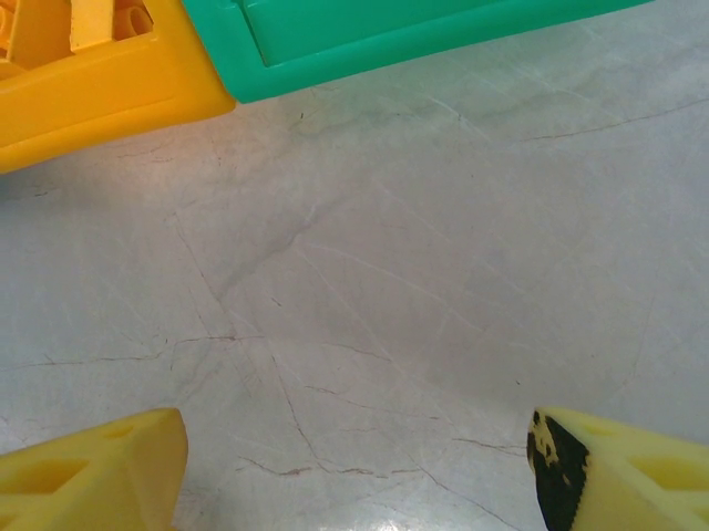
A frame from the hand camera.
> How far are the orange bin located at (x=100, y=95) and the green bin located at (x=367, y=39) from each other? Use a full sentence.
The green bin located at (x=367, y=39) lies at a distance from the orange bin located at (x=100, y=95) of about 3.6 in.
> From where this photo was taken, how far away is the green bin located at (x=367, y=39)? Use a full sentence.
From the viewpoint of this photo, the green bin located at (x=367, y=39) is 4.7 in away.
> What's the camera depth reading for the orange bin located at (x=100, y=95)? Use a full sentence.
The distance from the camera to the orange bin located at (x=100, y=95) is 5.6 in.
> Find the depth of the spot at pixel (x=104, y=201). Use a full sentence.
From the lens, the spot at pixel (x=104, y=201) is about 7.6 in away.
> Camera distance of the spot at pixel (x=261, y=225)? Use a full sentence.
In this image, the depth of the spot at pixel (x=261, y=225) is roughly 6.6 in.
